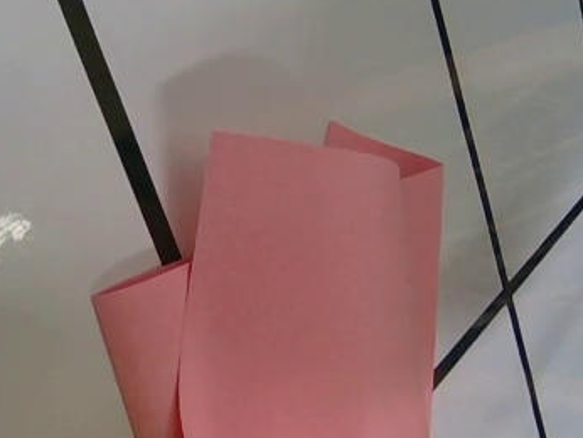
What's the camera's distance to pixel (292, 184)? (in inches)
Around 3.9 inches.
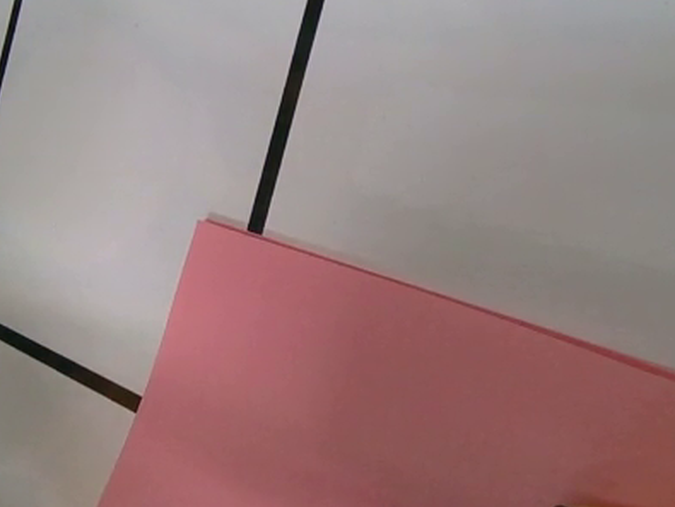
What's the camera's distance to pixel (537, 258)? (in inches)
Around 4.0 inches.
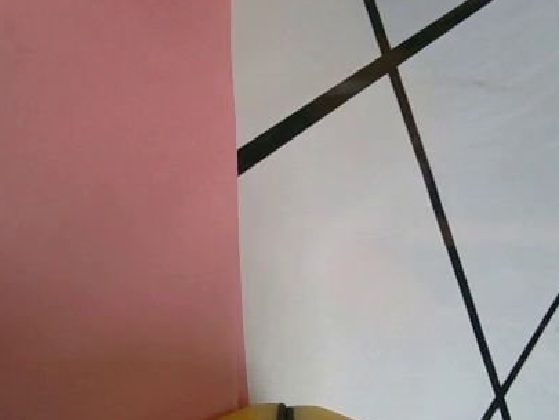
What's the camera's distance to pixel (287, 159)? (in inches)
Around 4.0 inches.
